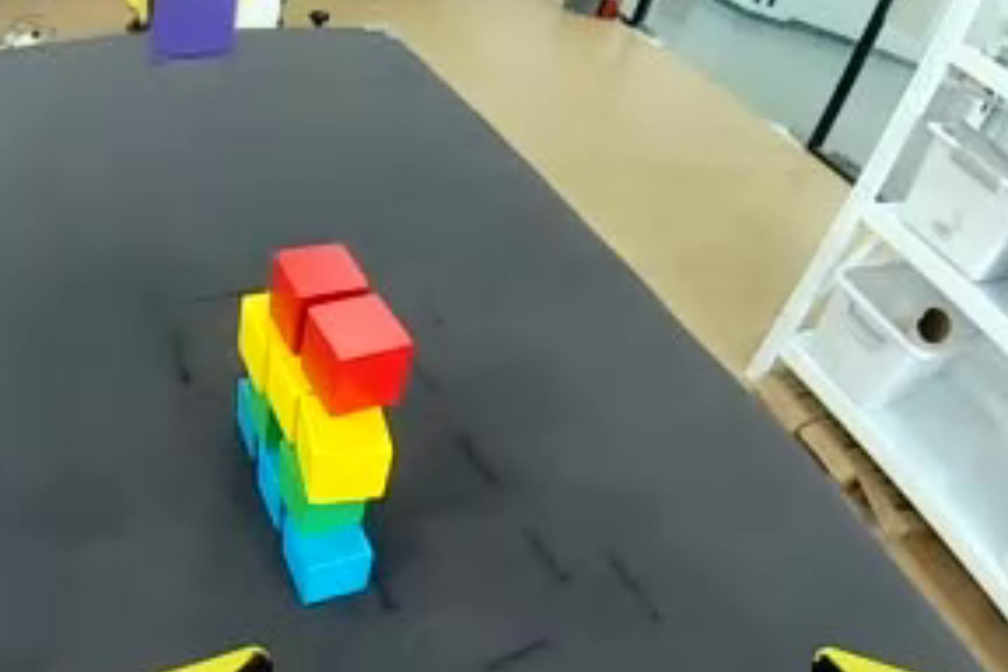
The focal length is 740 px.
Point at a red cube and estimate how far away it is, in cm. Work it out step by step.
Position in the image: (355, 341)
Edges: (347, 298), (369, 408)
Size in pixels = sqrt((369 - 347)^2 + (408 - 298)^2) = 112 px
Actual size: about 4.1 cm
Distance = focal length * actual size / size in pixels = 740 * 4.1 / 112 = 27.1 cm
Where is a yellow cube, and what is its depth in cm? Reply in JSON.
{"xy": [341, 446], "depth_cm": 26.3}
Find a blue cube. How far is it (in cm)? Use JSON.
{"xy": [330, 565], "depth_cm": 29.0}
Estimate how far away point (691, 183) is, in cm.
257.0
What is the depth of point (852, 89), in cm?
304.1
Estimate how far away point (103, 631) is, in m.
0.253
